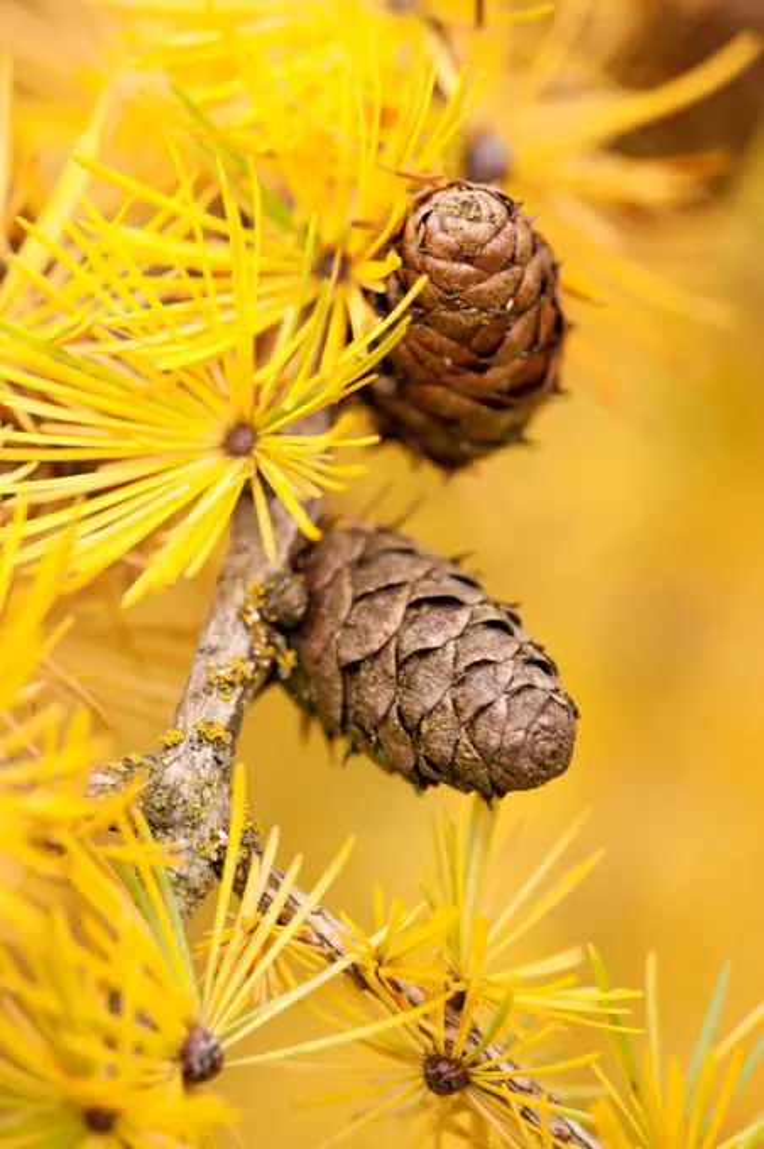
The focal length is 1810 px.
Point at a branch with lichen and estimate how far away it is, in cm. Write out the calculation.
Location: (215, 710)
Edge pixels: (185, 916), (276, 507)
Size in pixels = √((276 − 185)² + (916 − 507)²) = 419 px
Actual size ≈ 3.7 cm
Distance from the camera = focal length × actual size / size in pixels = 1810 × 3.7 / 419 = 16.0 cm
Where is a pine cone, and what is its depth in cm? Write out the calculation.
Location: (426, 668)
Edge pixels: (301, 563), (555, 776)
Size in pixels = √((555 − 301)² + (776 − 563)²) = 331 px
Actual size ≈ 3.0 cm
Distance from the camera = focal length × actual size / size in pixels = 1810 × 3.0 / 331 = 16.4 cm
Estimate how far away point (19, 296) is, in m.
0.177
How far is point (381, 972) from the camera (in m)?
0.156
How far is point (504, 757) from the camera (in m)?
0.157
